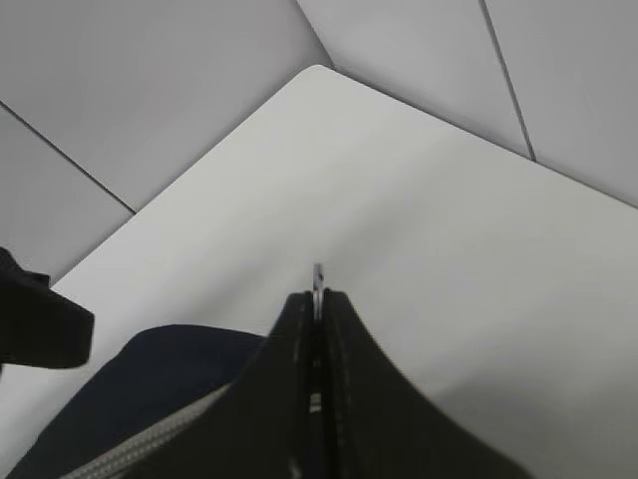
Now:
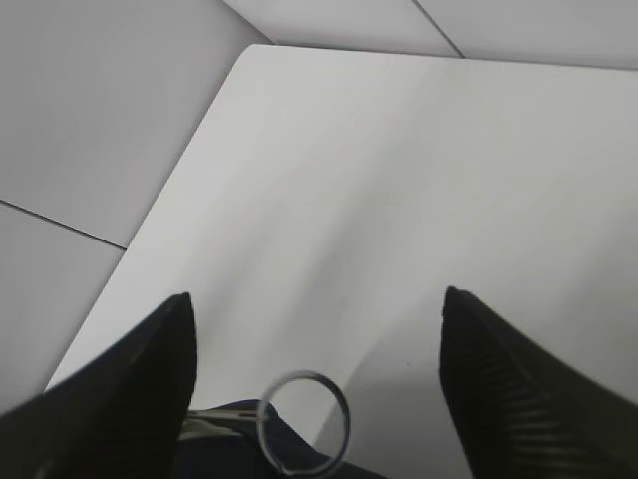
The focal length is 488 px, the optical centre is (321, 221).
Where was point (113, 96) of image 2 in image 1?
[175, 69]
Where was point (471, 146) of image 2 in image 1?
[517, 240]
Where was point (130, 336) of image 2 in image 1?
on the gripper
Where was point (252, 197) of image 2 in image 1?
[283, 209]
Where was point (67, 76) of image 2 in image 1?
[140, 38]
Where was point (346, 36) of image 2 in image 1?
[416, 94]
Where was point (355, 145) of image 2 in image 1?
[401, 198]
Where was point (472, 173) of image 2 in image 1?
[513, 264]
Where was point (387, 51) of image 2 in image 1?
[450, 121]
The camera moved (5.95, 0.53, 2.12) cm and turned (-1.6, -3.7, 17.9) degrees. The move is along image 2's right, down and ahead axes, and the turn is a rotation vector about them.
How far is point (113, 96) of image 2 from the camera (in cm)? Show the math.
Match in image 1: (175, 69)
Lens distortion: small
Corrected for the turn = (175, 69) rotated by (1.6, 3.7, -17.9) degrees = (166, 104)
Shift in x = 166 - 113 = 53 px
Pixels from centre = 166 - 321 = -155 px
Depth = (focal length · move right - pixels from centre · move ahead) / shift = (488 · 5.95 - (-155) · 2.12) / 53 = (2903.6 - (-328.6)) / 53 = 3232.2 / 53 = 61.0 cm
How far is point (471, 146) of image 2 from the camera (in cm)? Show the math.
Match in image 1: (517, 240)
Lens distortion: small
Corrected for the turn = (517, 240) rotated by (1.6, 3.7, -17.9) degrees = (548, 159)
Shift in x = 548 - 471 = 77 px
Pixels from centre = 548 - 321 = 227 px
Depth = (focal length · move right - pixels from centre · move ahead) / shift = (488 · 5.95 - 227 · 2.12) / 77 = (2903.6 - 481.24) / 77 = 2422.36 / 77 = 31.5 cm
